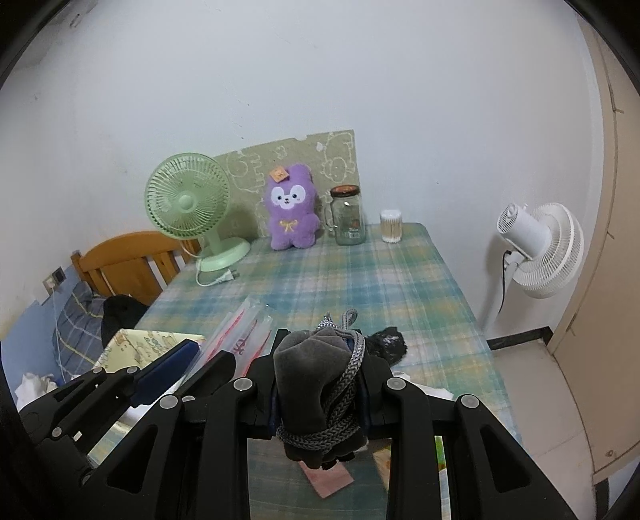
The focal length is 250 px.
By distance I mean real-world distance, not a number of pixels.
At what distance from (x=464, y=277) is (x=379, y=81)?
0.675m

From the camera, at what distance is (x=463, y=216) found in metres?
0.642

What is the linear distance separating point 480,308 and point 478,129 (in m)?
0.664

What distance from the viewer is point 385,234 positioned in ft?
1.934

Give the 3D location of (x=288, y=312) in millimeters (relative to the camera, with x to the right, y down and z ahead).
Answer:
(-53, 66, 437)

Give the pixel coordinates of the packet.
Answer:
[244, 328]

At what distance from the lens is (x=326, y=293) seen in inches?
18.26

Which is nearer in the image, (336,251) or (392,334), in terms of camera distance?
(392,334)

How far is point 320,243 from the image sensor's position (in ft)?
2.112

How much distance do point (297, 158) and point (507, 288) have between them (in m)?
0.713

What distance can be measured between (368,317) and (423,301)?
102 millimetres

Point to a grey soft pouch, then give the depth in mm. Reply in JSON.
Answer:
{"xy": [306, 372], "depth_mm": 75}

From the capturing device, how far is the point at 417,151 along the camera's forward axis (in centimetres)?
56.1

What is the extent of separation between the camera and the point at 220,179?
500 mm

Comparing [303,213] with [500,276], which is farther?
[500,276]

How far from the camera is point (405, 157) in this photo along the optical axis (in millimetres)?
577

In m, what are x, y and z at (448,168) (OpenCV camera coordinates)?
(0.364, -0.299, 0.572)

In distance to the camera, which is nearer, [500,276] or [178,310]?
[178,310]

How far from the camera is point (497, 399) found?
218mm
